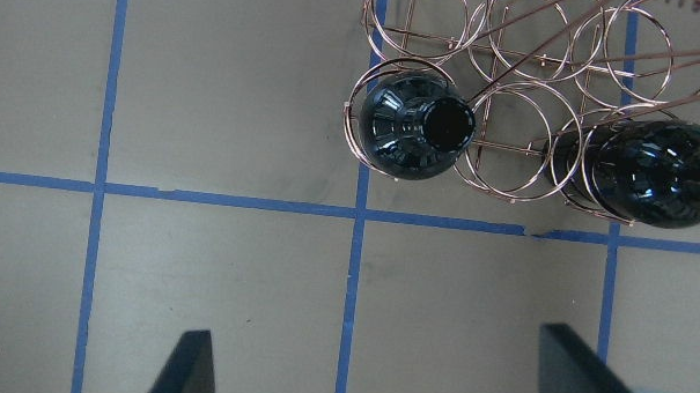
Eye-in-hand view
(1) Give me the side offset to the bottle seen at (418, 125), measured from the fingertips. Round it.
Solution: 3 centimetres right.
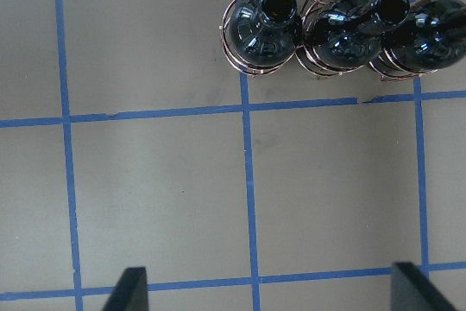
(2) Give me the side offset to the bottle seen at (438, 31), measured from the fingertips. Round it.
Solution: 17 centimetres right.
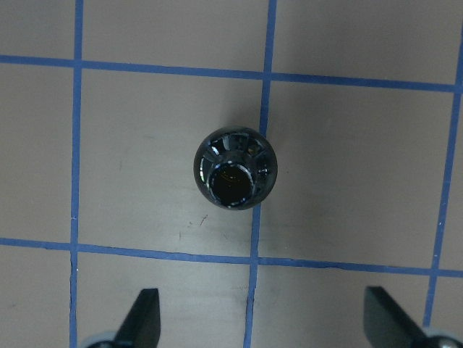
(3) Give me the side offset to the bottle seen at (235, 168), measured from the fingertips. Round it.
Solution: 1 centimetre left.
